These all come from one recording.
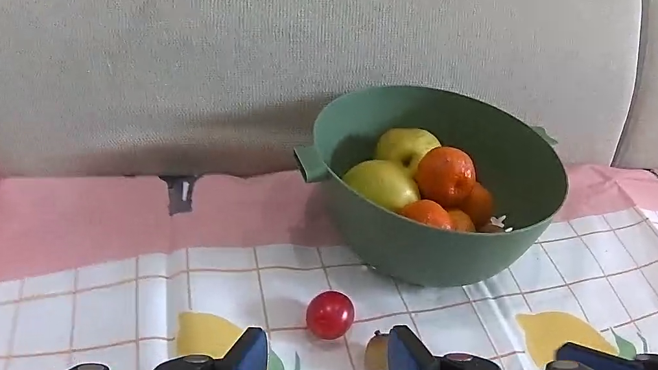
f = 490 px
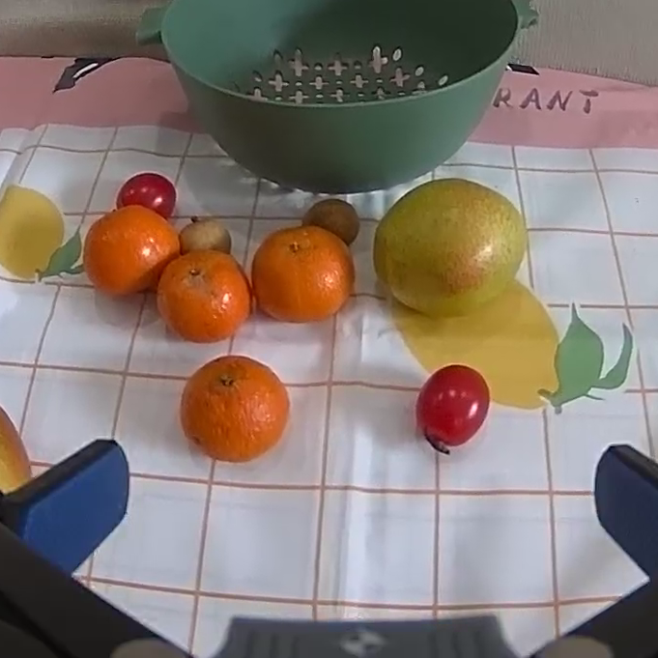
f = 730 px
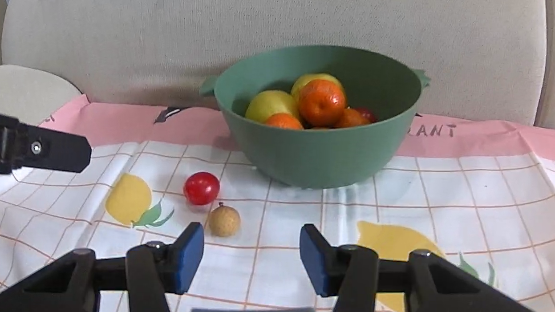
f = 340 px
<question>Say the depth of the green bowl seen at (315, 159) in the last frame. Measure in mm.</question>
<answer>249</answer>
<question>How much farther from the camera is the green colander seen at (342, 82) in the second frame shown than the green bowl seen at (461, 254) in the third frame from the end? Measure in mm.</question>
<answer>179</answer>
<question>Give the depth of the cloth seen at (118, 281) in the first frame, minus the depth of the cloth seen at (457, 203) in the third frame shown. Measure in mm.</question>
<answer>55</answer>
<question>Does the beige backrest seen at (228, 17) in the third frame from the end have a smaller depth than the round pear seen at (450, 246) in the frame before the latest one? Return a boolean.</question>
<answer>False</answer>
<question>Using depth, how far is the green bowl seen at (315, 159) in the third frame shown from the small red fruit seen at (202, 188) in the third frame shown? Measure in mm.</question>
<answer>103</answer>
